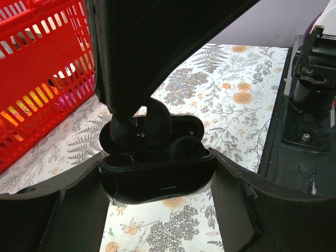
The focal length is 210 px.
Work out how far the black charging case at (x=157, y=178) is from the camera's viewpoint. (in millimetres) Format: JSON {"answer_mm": 106}
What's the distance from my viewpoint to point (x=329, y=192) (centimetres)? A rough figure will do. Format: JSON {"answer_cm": 29}
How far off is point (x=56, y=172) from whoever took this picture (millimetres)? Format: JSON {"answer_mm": 401}
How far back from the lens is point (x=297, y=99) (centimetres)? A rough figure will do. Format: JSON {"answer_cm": 37}
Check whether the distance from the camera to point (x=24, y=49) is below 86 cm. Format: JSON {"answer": true}
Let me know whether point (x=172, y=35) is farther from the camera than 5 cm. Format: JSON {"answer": true}
